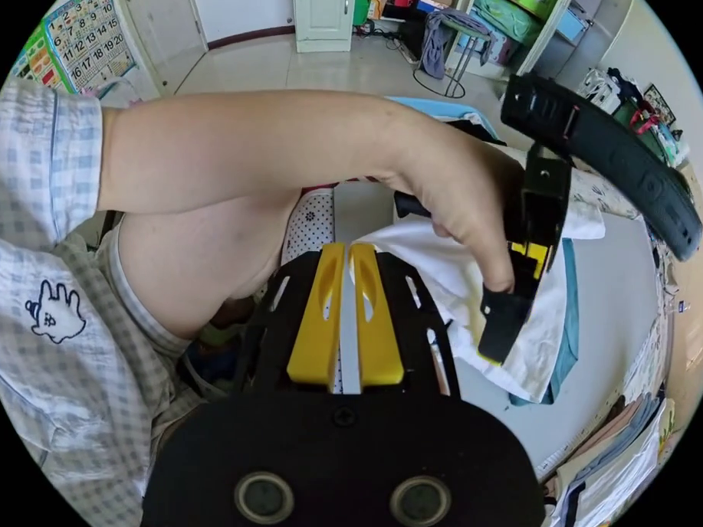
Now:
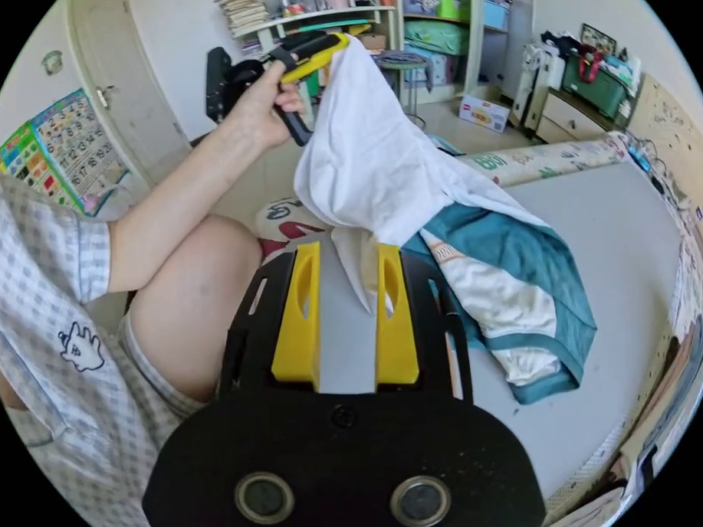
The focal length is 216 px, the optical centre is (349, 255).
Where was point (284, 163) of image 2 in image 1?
[305, 87]
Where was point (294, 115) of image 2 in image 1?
moved
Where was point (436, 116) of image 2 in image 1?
[477, 89]
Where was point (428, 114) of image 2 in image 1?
[471, 85]
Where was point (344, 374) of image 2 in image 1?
[343, 349]
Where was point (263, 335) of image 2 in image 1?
on the gripper
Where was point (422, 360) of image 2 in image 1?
on the gripper
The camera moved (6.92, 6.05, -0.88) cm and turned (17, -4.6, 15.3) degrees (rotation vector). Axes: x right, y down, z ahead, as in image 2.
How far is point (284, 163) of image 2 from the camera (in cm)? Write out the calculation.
Same point in image 1: (305, 87)
Lens distortion: too large to triangulate
Depth ≈ 172.7 cm
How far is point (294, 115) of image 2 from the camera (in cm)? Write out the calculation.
Same point in image 1: it moved, so can't triangulate
Depth ≈ 26.6 cm
